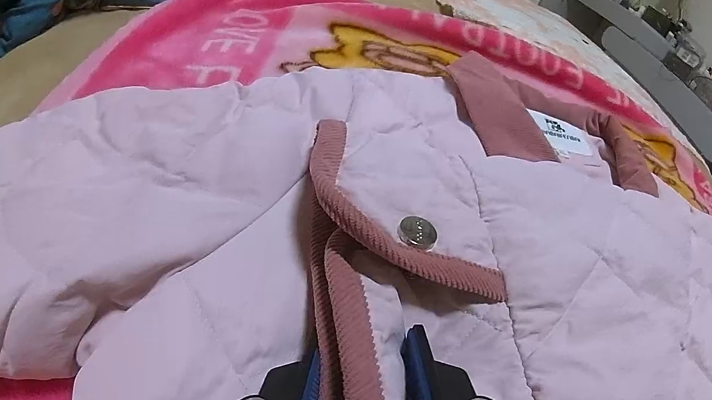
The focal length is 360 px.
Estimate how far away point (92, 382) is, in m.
0.084
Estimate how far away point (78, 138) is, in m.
0.138
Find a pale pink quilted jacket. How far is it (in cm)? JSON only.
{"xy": [176, 206], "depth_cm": 12.5}
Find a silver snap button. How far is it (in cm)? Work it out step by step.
Location: (417, 232)
Endpoints: (399, 226), (437, 238)
Size in pixels = √((437 - 399)² + (238 - 226)²) = 40 px
Actual size ≈ 1.4 cm
Depth = focal length × actual size / size in pixels = 360 × 1.4 / 40 = 12.6 cm
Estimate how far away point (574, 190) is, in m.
0.167
